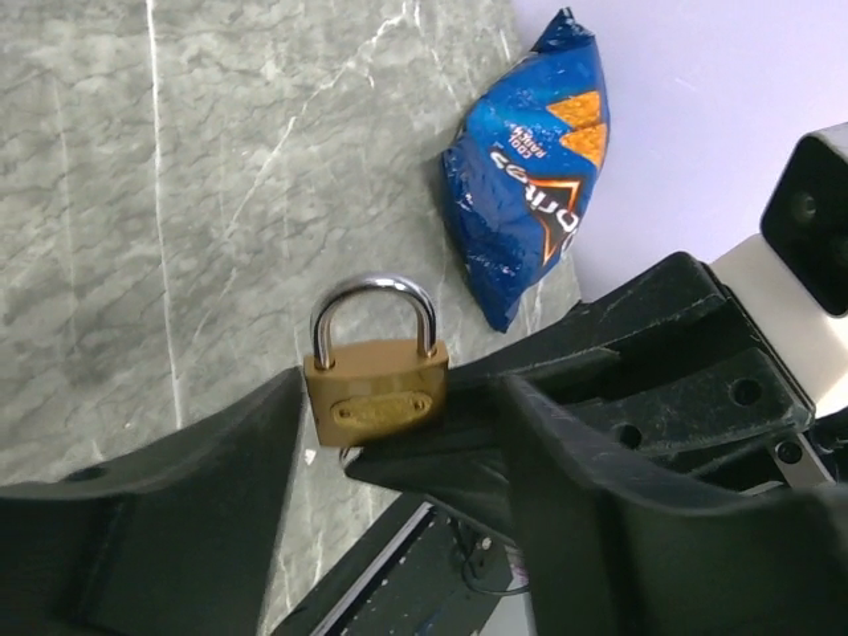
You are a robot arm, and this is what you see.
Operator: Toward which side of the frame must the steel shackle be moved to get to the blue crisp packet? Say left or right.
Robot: right
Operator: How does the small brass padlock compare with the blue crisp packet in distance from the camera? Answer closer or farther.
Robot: closer
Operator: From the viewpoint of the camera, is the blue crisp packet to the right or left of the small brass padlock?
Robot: right
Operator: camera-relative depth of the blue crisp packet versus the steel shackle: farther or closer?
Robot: farther
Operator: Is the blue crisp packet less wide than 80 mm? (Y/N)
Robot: N
